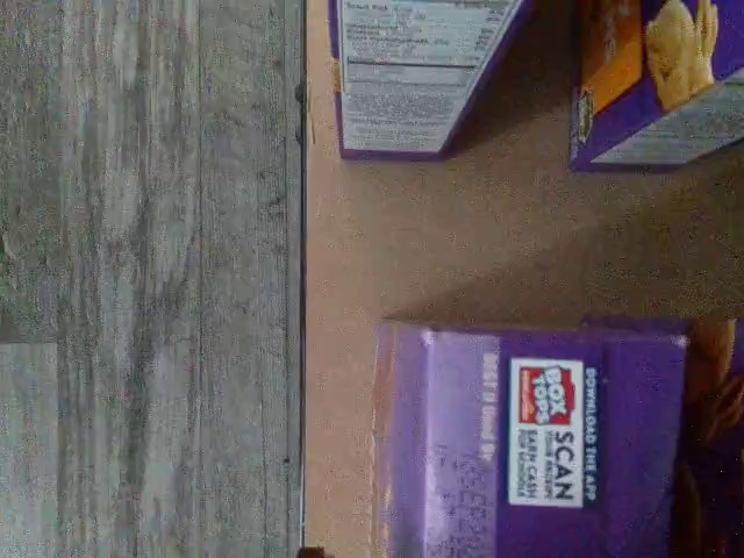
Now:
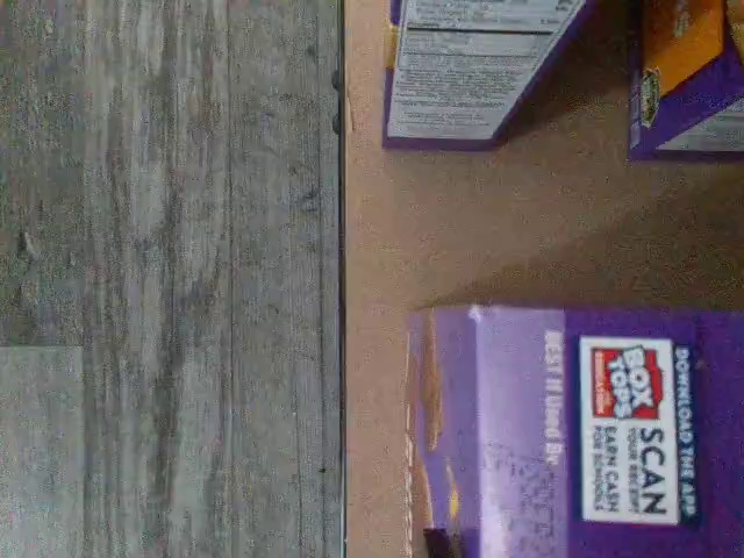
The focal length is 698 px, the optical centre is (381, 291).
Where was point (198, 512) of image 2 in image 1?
[167, 500]
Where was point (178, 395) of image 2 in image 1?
[149, 390]
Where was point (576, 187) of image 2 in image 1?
[519, 197]
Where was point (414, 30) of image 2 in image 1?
[353, 63]
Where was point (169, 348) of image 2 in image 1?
[140, 345]
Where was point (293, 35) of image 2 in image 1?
[261, 49]
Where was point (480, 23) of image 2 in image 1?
[411, 59]
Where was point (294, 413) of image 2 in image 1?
[260, 407]
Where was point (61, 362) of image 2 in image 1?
[36, 357]
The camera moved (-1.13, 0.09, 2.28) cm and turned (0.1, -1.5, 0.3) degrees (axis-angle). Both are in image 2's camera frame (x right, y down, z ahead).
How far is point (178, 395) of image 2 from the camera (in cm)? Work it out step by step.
Match in image 1: (149, 390)
Lens distortion: small
Corrected for the turn = (149, 390) rotated by (-0.1, 1.5, -0.3) degrees = (170, 392)
Parallax in x = 170 - 178 = -8 px, too small to triangulate
Depth by eye ≈ 36.8 cm
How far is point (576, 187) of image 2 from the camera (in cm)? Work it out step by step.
Match in image 1: (519, 197)
Lens distortion: small
Corrected for the turn = (519, 197) rotated by (-0.1, 1.5, -0.3) degrees = (538, 197)
Parallax in x = 538 - 576 = -38 px
Pixels from centre = 538 - 381 = 157 px
Depth = (focal length * move right - pixels from centre * move ahead) / parallax = (698 * (-1.13) - 157 * 2.28) / (-38) = (-788.74 - 357.96) / (-38) = -1146.7 / (-38) = 30.2 cm
